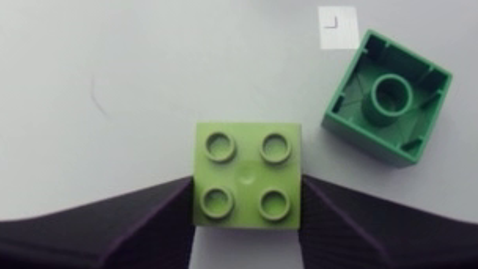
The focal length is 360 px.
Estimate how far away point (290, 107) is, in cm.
12.6
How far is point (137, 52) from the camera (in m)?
0.140
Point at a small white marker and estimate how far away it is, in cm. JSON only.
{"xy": [338, 16], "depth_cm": 13.4}
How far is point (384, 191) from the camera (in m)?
0.113
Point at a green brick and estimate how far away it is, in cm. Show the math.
Pixel: (247, 162)
Endpoints: (194, 176), (299, 176)
Apparent span = 299 − 194 = 105 px
Physical span ≈ 3.0 cm
Distance = focal length × physical span / apparent span = 360 × 3.0 / 105 = 10.3 cm
